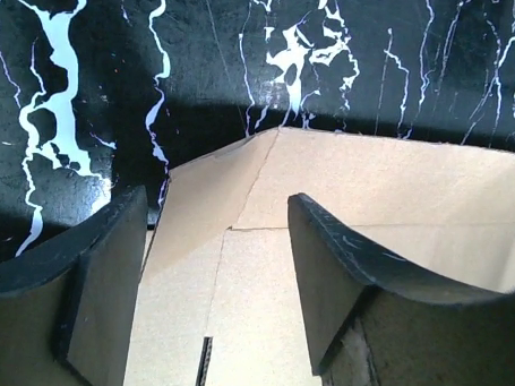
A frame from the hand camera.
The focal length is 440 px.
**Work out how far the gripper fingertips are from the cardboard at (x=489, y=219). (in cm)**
22.2 cm

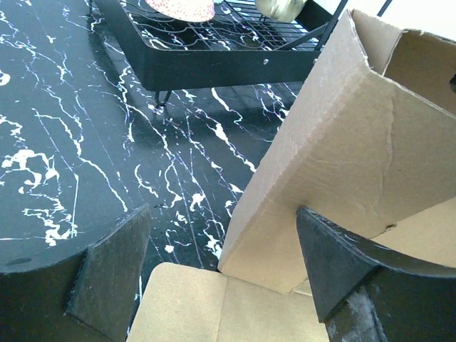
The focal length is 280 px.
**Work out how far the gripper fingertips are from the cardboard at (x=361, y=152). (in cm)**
7.2 cm

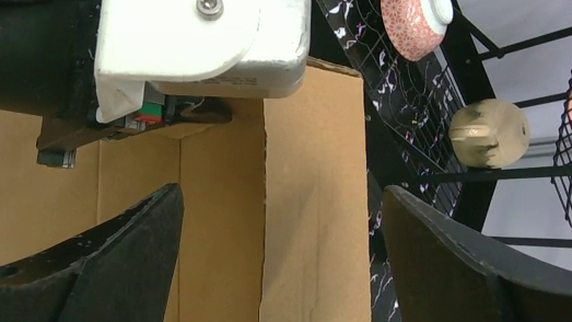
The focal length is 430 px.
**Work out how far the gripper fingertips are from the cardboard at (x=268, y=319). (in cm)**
4.0 cm

